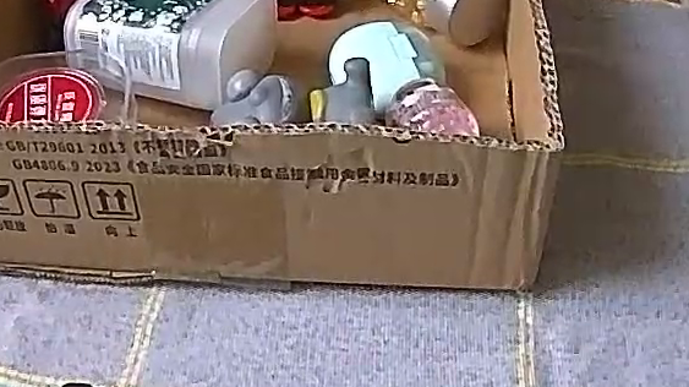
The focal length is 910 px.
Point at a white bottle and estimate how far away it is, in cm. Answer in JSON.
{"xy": [181, 33], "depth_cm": 38.3}
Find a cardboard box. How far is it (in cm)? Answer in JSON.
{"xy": [168, 194], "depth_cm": 32.9}
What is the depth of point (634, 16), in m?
0.537
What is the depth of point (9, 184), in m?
0.325
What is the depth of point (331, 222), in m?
0.337
